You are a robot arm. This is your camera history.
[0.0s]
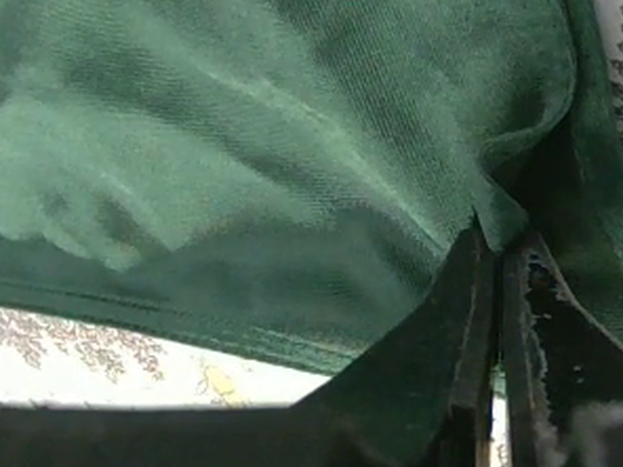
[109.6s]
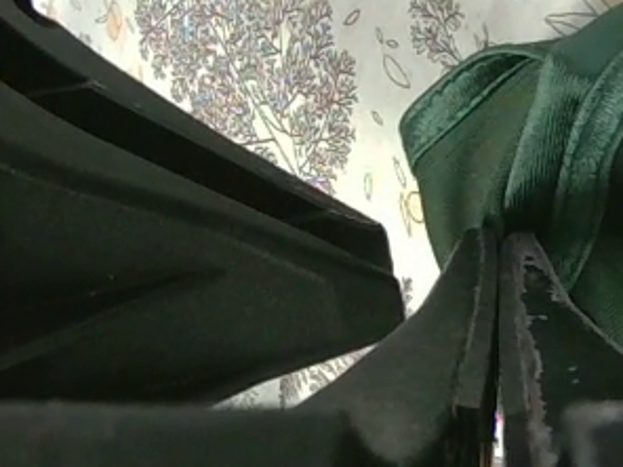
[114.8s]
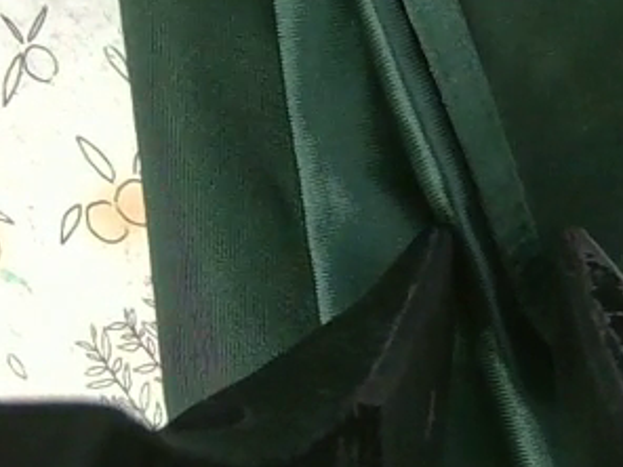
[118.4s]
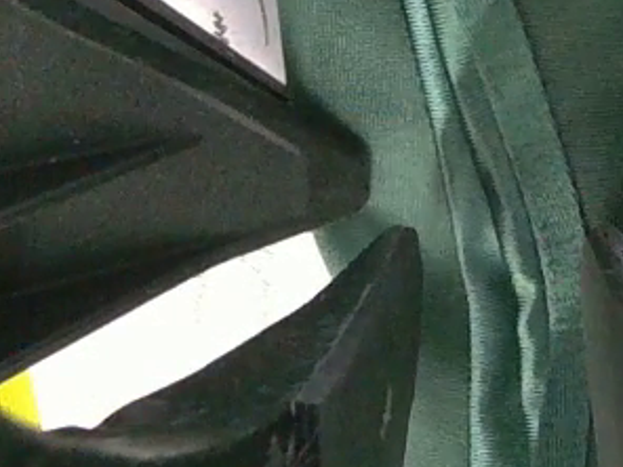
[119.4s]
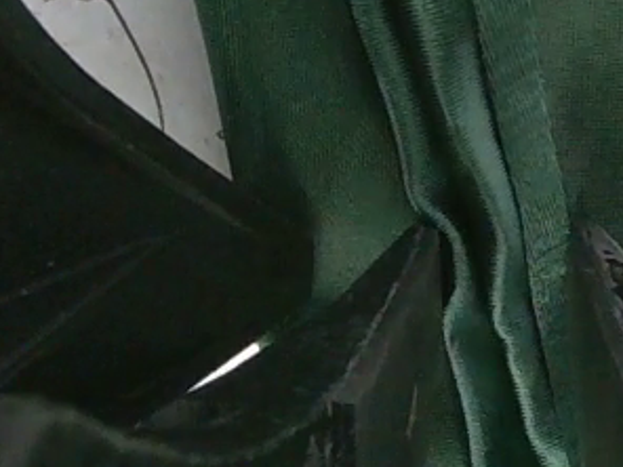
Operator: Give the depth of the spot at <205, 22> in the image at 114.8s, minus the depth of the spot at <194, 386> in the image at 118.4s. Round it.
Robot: 0.06 meters
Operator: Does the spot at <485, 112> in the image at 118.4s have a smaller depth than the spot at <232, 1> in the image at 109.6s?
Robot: Yes
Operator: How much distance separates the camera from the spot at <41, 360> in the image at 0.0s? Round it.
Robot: About 0.33 meters
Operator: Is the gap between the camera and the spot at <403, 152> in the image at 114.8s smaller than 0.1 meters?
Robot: No
